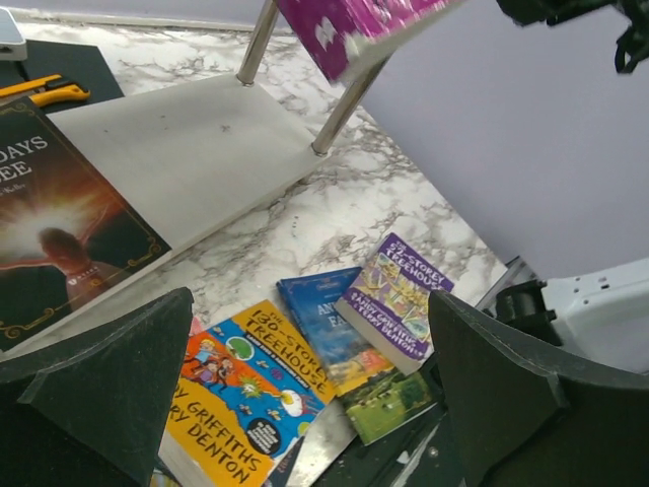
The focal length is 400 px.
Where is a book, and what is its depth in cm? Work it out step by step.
Position in the image: (381, 400)
Endpoints: (316, 275), (401, 424)
Span in the image = sqrt((401 - 316)^2 + (424 - 275)^2) = 172 px
True span: about 20.7 cm
Distance = focal length * true span / span in the image = 400 * 20.7 / 172 = 48.1 cm
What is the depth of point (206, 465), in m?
0.27
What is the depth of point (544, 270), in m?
0.80
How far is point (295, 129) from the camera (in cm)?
59.9
